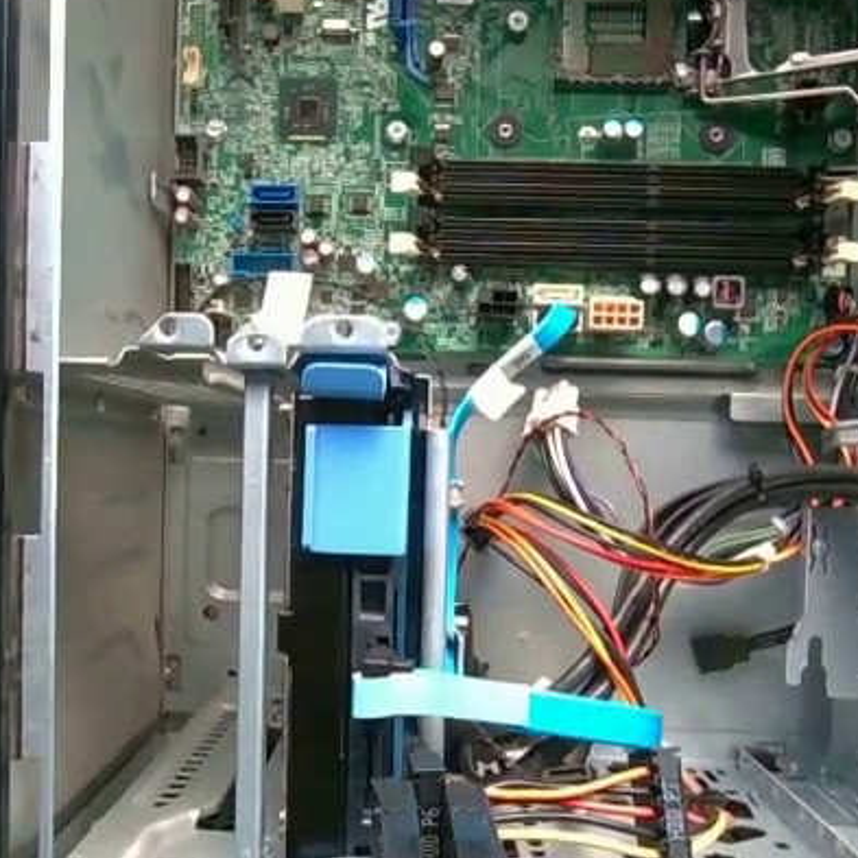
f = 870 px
Query: Determine the physical width of the small square chip located at column 308, row 114. Say it as you would aloud.
Result: Two centimetres
